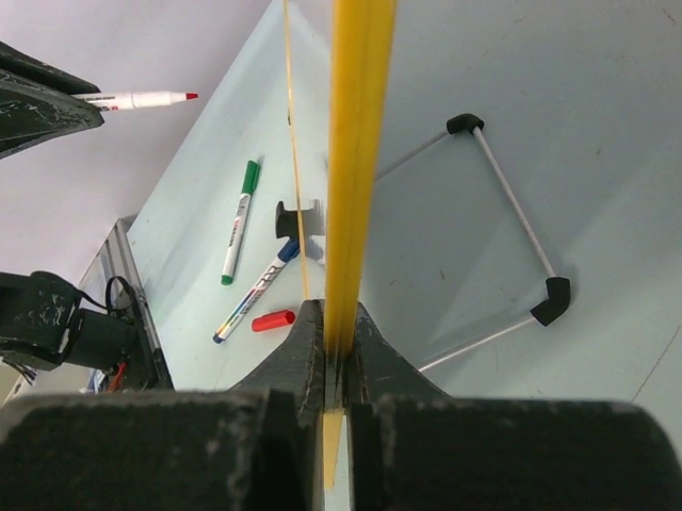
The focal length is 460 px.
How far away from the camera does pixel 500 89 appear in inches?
11.92

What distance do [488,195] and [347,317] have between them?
20.8 centimetres

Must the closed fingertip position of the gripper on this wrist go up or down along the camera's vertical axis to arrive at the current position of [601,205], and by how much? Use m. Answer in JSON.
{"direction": "up", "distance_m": 0.042}

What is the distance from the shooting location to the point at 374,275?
318 mm

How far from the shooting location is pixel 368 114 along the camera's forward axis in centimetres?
6.3

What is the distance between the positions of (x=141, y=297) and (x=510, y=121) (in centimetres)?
48.6

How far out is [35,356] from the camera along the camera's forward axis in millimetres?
447

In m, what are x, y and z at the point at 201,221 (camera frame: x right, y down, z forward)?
(-0.166, -0.040, 0.546)

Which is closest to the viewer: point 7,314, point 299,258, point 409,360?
point 409,360

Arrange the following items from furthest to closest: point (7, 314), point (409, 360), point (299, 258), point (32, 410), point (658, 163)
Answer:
point (7, 314) > point (299, 258) > point (409, 360) > point (658, 163) > point (32, 410)

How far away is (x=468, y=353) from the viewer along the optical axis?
247mm

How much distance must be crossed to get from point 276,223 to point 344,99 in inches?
13.47

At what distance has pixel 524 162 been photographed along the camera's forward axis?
0.269 meters

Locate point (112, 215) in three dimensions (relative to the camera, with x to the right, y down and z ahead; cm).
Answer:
(-38.9, -6.8, 77.6)

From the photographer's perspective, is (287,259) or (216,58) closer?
(287,259)

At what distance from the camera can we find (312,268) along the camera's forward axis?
0.366 m

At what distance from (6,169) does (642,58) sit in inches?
30.71

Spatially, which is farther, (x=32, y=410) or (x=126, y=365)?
(x=126, y=365)

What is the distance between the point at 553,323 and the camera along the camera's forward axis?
222 mm

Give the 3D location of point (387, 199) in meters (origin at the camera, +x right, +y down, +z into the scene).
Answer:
(0.034, -0.041, 0.338)

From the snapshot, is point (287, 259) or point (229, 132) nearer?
point (287, 259)

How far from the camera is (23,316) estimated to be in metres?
0.440

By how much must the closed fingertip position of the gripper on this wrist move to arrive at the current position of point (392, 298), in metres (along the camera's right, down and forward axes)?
(0.034, 0.010, 0.149)

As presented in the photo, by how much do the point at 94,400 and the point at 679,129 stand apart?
10.45 inches

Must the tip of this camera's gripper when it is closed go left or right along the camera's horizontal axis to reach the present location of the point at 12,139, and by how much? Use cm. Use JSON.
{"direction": "left", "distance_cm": 18.1}

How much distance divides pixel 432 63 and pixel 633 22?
0.144 m

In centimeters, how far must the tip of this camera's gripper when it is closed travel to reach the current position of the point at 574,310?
13.2
